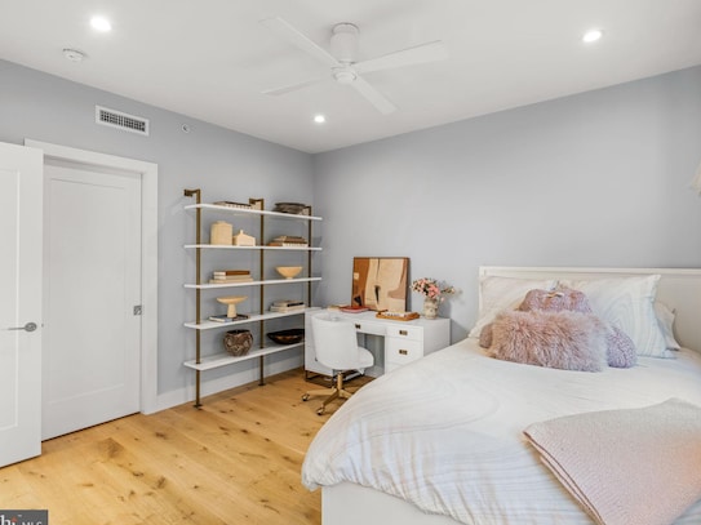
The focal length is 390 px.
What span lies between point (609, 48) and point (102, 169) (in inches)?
148

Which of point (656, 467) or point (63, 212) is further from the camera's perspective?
point (63, 212)

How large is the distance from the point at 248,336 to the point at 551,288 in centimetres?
274

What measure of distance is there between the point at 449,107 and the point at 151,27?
7.48 ft

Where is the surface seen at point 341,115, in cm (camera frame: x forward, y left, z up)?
(360, 8, 136)

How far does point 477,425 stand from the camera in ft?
4.59

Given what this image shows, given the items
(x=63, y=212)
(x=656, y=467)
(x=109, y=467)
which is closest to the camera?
(x=656, y=467)

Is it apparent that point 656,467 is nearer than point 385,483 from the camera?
Yes

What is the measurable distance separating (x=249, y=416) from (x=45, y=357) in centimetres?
154

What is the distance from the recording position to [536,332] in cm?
218

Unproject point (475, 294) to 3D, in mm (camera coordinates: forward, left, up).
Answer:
(3565, -1178, -303)

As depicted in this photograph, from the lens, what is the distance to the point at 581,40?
2.28 meters

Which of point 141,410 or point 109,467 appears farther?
point 141,410

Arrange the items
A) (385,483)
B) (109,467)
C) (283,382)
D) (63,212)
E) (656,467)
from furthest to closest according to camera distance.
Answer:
(283,382) > (63,212) > (109,467) > (385,483) > (656,467)

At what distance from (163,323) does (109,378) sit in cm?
58

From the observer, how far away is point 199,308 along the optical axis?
359 centimetres

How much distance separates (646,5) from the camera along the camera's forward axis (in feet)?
6.42

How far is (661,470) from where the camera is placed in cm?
102

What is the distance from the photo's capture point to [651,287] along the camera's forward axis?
2357mm

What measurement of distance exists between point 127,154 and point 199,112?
2.38 feet

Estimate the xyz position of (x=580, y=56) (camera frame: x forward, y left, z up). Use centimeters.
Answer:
(245, -150, 135)

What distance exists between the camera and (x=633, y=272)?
271cm

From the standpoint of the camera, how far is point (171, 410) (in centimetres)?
347
